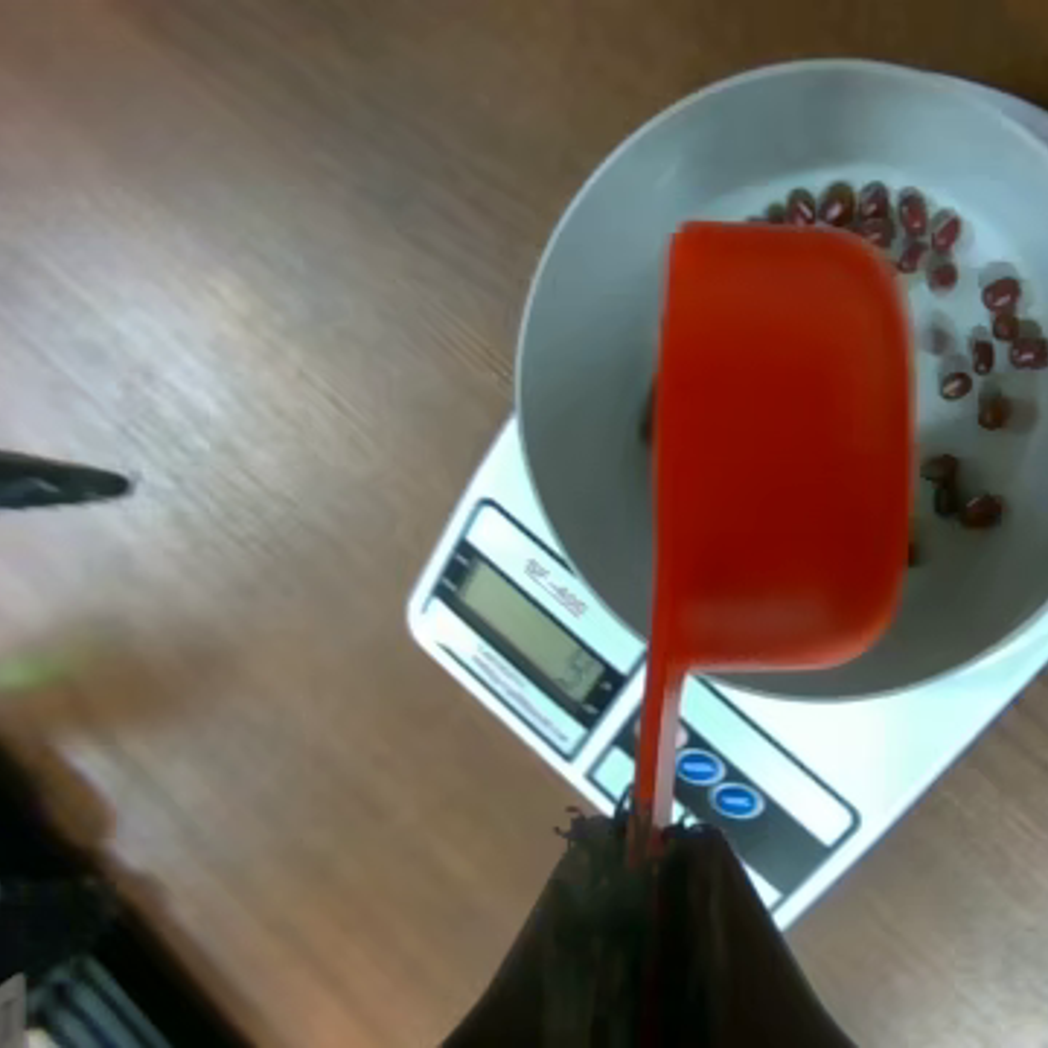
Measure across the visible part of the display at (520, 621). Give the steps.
Physical span ≈ 5.2 cm
Edges: (466, 573), (591, 686)
Span in pixels = √((591 - 466)² + (686 - 573)²) = 169 px
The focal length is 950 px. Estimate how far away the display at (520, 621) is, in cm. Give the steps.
Distance from the camera = focal length × physical span / span in pixels = 950 × 5.2 / 169 = 29.2 cm
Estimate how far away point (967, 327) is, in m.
0.206
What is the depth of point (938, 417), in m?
0.213
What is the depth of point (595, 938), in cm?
6.8
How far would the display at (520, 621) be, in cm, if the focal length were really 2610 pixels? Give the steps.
Distance from the camera = focal length × physical span / span in pixels = 2610 × 5.2 / 169 = 80.3 cm
